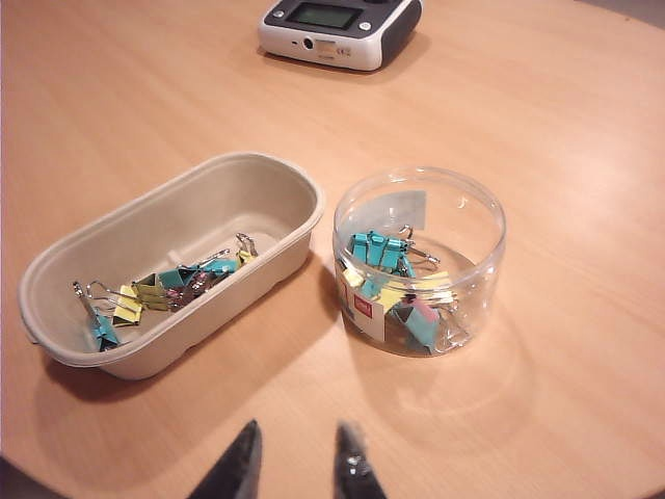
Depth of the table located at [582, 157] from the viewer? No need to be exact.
About 40 centimetres.
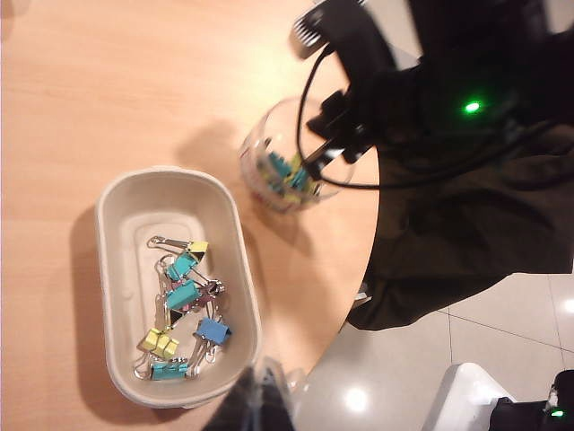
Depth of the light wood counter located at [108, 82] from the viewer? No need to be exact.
About 41 centimetres.
